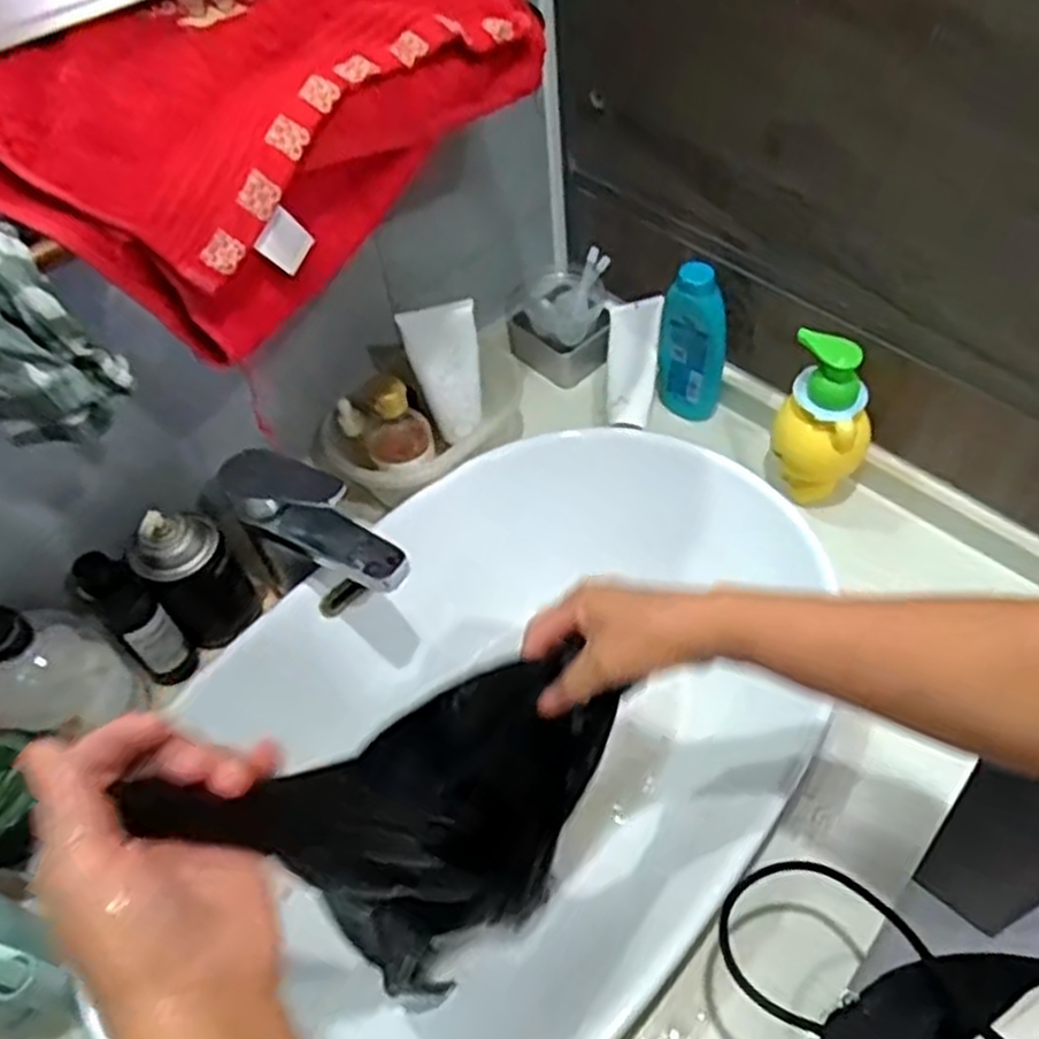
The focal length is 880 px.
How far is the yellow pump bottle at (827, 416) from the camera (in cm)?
76.7
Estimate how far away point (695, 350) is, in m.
0.801
